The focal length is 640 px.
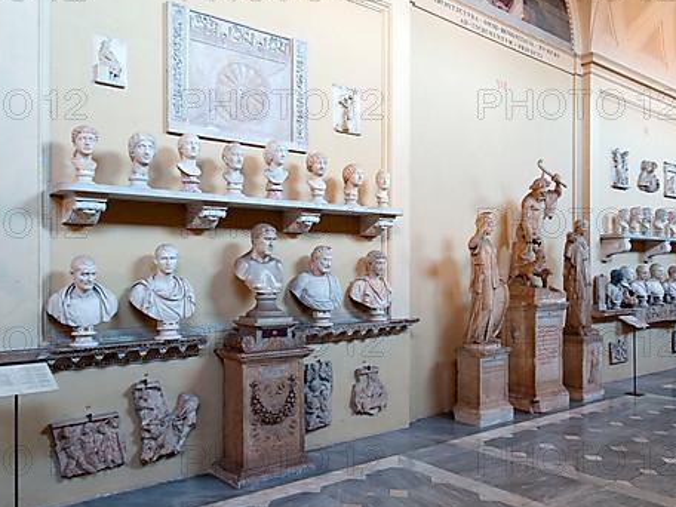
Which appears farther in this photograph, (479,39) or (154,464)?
(479,39)

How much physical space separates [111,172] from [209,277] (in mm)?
1158

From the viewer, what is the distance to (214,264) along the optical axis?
17.6ft

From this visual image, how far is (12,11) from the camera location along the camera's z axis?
14.0ft

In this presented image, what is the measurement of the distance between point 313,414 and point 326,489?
1.12 metres

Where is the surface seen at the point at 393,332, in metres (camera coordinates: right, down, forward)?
(0.57, 0.82, 6.53)

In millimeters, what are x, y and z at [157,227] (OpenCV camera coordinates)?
(-1429, -205, 5025)

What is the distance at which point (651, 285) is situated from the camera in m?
10.4

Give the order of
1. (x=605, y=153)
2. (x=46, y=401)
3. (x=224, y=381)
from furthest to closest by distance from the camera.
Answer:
(x=605, y=153) → (x=224, y=381) → (x=46, y=401)

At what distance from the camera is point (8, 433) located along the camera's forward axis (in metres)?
4.21

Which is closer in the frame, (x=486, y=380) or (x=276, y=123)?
(x=276, y=123)

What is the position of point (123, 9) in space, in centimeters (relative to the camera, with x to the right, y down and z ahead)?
(-164, -186, 486)

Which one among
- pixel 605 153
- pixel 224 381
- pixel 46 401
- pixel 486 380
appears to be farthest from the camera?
pixel 605 153

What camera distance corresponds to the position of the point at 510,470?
521 centimetres

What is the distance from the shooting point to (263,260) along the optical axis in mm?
5317

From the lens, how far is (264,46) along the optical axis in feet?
18.5

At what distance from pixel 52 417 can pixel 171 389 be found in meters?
0.90

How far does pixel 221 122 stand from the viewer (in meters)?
5.37

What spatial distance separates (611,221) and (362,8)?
19.2 ft

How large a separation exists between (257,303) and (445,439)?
245 centimetres

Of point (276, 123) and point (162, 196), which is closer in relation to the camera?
point (162, 196)

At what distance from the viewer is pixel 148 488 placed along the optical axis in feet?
15.7

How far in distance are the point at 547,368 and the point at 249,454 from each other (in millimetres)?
4106
